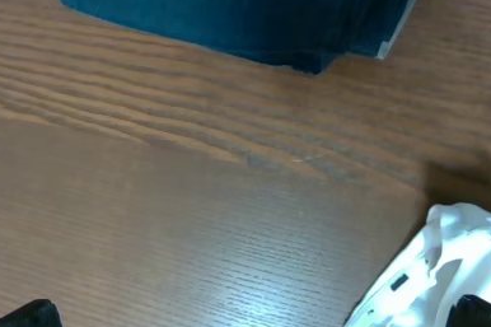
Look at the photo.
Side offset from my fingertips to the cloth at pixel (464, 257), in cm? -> Estimate: 12.0 cm to the right.
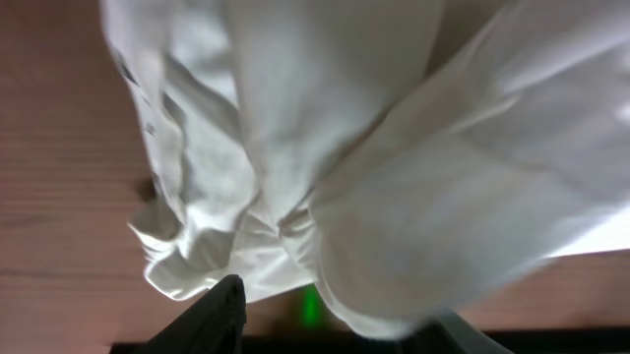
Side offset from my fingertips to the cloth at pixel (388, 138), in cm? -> Estimate: 2.8 cm to the right.
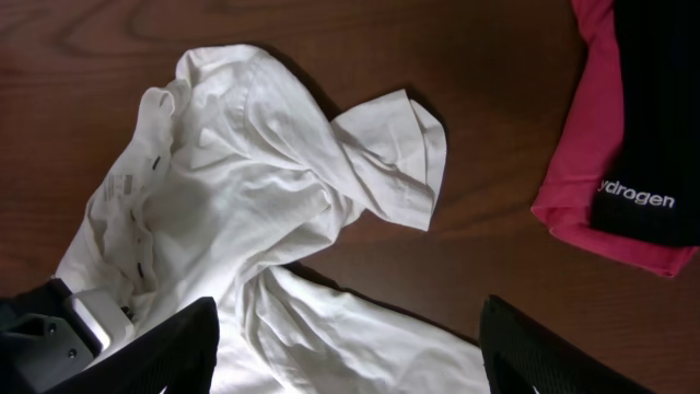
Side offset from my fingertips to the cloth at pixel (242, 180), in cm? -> Estimate: 9.8 cm to the left.
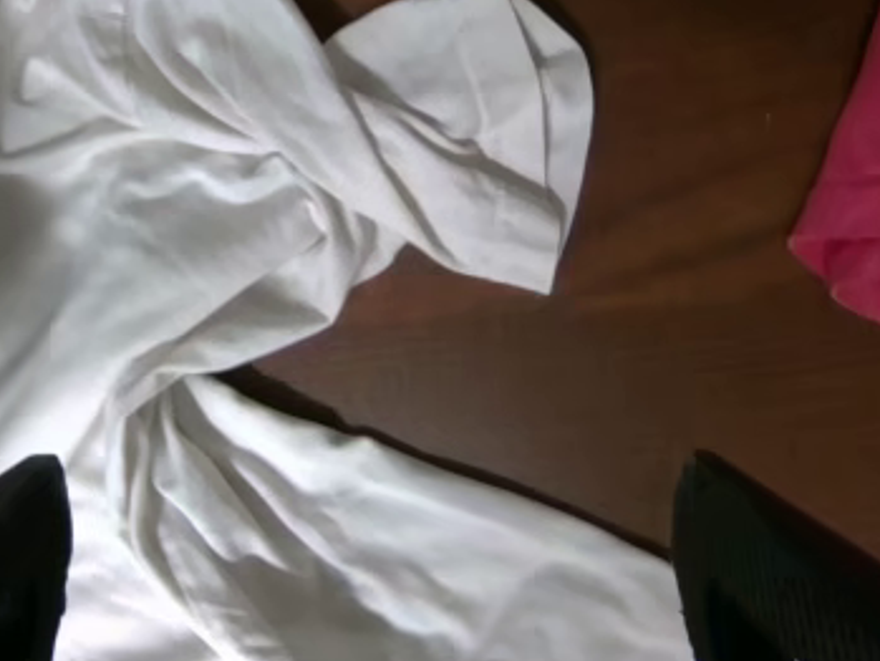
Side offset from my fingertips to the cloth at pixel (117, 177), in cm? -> Estimate: 10.1 cm to the left.
